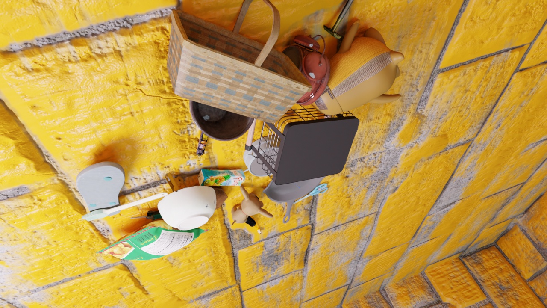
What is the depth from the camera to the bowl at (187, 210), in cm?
102.5
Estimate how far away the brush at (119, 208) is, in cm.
96.7
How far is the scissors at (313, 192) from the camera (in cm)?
135.5
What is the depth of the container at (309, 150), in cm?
95.0
